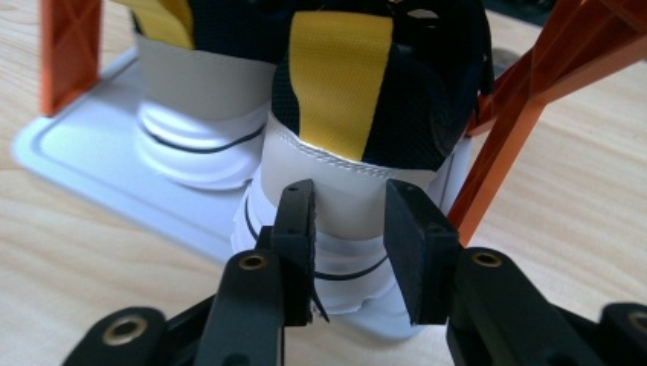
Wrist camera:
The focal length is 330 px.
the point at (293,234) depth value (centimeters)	7
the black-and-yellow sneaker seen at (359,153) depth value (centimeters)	9
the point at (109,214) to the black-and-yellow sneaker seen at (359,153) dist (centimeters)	15
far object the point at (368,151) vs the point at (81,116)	point at (81,116)
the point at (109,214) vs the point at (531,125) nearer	point at (531,125)
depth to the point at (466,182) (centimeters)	17
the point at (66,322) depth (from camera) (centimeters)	15
